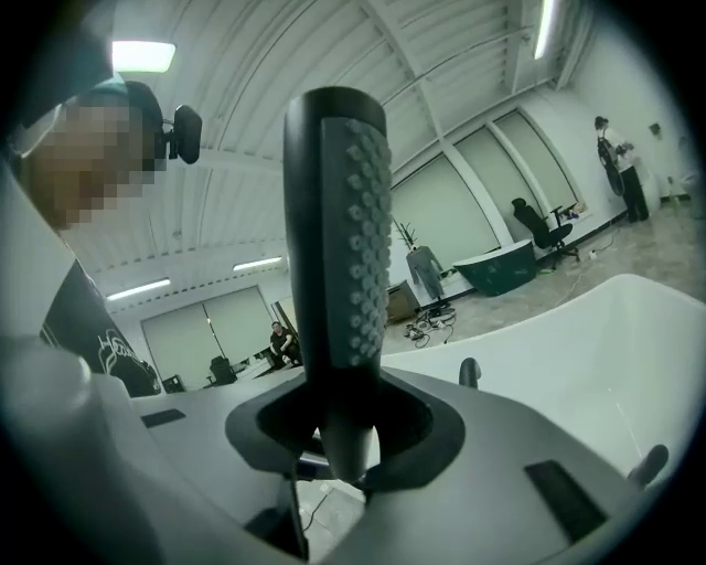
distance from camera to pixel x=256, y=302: 452.2 cm
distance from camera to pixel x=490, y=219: 216.8 cm
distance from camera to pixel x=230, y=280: 407.5 cm
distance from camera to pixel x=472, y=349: 61.5 cm
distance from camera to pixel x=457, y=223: 255.9 cm
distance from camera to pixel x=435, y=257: 264.7 cm
